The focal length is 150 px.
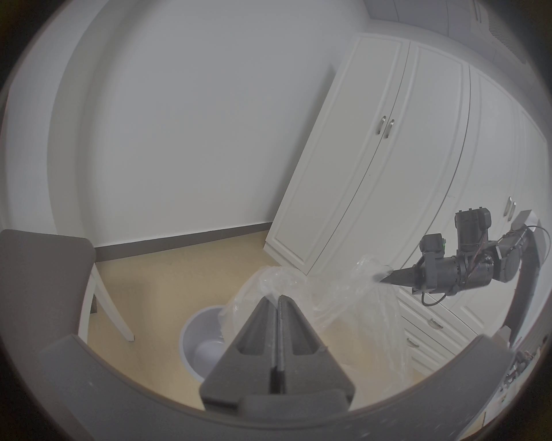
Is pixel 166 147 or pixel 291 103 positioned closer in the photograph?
pixel 166 147

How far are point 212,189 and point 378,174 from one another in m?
0.88

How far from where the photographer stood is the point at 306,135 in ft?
3.62

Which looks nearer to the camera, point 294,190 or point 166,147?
point 166,147

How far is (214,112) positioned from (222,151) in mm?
199

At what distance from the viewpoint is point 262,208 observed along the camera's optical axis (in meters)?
1.23

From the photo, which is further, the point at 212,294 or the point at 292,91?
the point at 292,91

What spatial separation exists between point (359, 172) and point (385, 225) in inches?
11.62

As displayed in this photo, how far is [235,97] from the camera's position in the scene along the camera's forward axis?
0.58 metres

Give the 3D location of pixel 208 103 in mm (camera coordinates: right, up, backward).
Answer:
(-295, 518, -516)

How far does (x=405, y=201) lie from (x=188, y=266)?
1.15 m

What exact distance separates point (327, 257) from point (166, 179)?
3.052 ft

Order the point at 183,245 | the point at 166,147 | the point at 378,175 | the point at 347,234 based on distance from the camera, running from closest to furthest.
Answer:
the point at 166,147
the point at 378,175
the point at 347,234
the point at 183,245

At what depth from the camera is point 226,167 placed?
2.567 ft

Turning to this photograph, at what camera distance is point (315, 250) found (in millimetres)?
875

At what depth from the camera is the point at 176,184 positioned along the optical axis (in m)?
0.63

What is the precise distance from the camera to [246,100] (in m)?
0.62

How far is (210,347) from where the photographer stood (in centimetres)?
41.8

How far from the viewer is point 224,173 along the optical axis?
79.8cm

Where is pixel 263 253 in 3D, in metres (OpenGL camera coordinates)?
(-0.093, -0.251, -1.115)

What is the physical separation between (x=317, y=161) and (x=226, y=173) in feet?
1.74

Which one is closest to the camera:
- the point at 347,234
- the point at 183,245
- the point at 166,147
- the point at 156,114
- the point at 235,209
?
the point at 156,114

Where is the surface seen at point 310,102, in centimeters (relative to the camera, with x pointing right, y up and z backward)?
(26.1, 88.3, -91.9)
